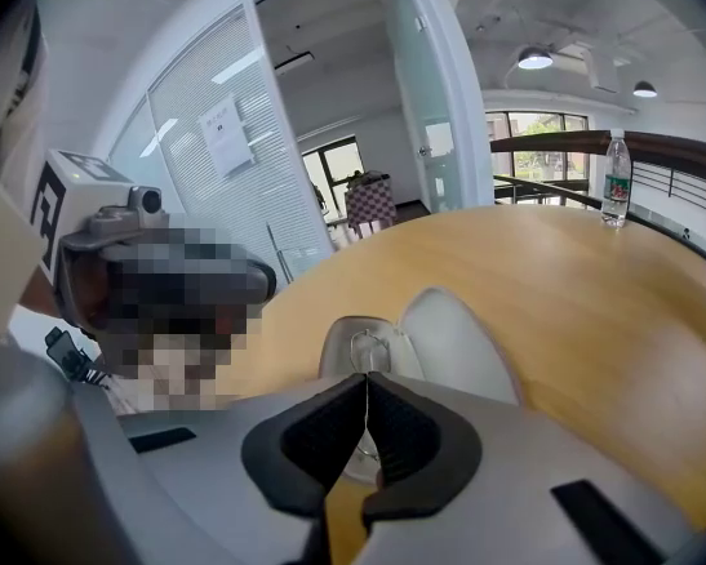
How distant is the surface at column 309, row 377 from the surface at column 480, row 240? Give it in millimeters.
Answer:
~397mm.
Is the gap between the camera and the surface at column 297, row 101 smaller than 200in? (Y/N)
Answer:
Y.
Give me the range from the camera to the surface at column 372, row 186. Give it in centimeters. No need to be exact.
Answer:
~237cm.
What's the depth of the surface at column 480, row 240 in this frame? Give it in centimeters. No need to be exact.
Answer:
~35cm.
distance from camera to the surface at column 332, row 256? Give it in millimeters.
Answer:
~557mm.
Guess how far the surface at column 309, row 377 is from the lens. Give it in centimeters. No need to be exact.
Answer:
~22cm.
